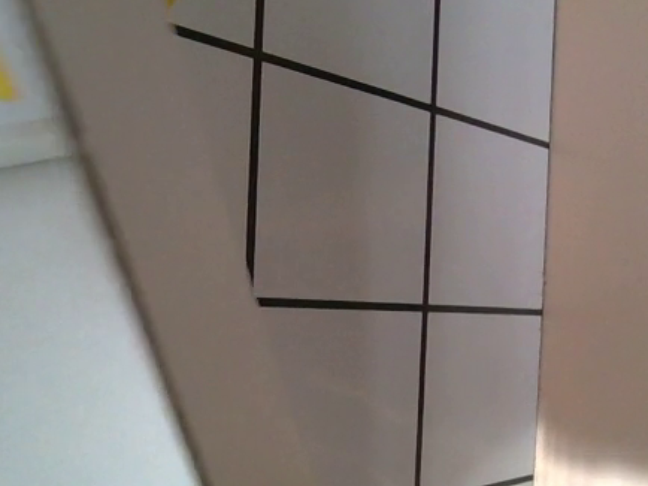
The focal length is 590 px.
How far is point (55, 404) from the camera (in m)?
0.199
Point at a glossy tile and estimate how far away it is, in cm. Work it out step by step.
Position in the image: (344, 153)
Edges: (337, 297), (346, 88)
Size in pixels = √((346 - 337)² + (297 - 88)²) = 209 px
Actual size ≈ 9.4 cm
Distance from the camera = focal length · actual size / size in pixels = 590 · 9.4 / 209 = 26.5 cm
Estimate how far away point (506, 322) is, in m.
0.336
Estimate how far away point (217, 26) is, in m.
0.227
